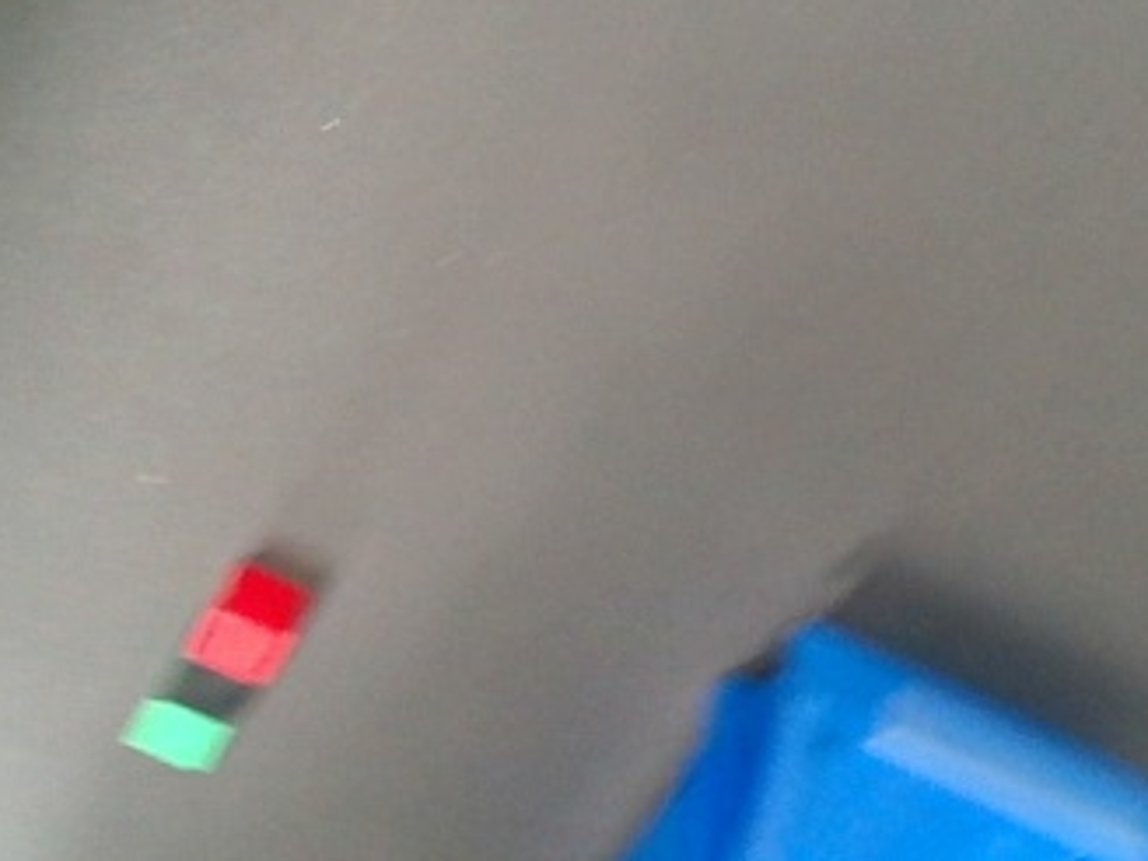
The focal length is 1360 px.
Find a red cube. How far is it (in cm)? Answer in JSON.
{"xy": [246, 635], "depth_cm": 55.5}
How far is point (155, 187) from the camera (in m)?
0.466
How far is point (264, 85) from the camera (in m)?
0.449
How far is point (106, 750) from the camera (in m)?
0.590
